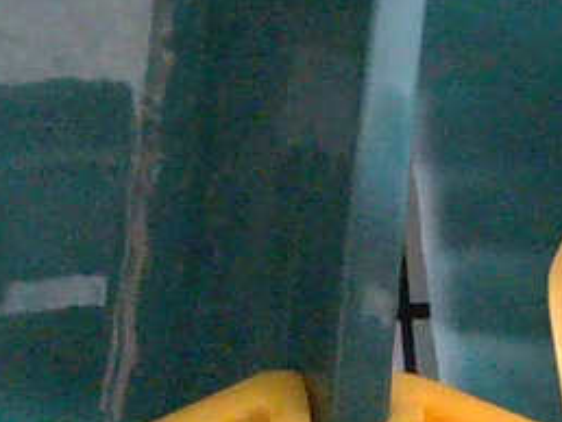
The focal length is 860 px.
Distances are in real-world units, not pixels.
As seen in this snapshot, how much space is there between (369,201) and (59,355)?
98 millimetres

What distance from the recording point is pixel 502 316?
16.8cm

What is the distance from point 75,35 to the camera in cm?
16.6

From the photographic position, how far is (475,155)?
162 mm

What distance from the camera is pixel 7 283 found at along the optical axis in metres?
0.159

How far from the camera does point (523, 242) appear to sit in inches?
6.27

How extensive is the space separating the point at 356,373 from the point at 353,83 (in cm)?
2.7

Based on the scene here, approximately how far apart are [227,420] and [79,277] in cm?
8.9

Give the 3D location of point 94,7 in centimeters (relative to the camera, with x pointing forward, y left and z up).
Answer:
(16.7, 3.6, 4.0)

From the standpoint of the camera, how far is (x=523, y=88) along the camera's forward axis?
14.9 centimetres

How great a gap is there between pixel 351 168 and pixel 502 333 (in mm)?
98

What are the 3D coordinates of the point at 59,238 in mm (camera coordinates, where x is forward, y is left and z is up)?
(164, 41, -5)

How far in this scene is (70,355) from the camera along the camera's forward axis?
0.163 meters

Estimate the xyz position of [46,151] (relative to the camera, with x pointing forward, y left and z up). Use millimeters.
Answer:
(163, 44, 11)

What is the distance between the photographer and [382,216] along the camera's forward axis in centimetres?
8.0

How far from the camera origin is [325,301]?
3.34 inches
